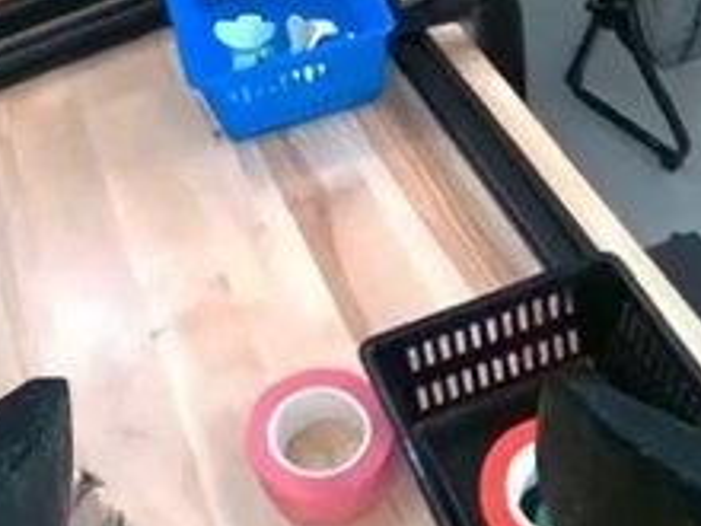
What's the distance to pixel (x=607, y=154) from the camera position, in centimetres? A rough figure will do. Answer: 172
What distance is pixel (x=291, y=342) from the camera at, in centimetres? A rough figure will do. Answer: 50
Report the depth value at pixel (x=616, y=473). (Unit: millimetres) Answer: 92
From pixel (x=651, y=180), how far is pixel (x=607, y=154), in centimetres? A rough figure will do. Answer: 9
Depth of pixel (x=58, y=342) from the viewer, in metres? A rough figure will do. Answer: 0.51
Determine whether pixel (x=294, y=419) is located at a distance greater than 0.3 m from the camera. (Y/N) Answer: Y
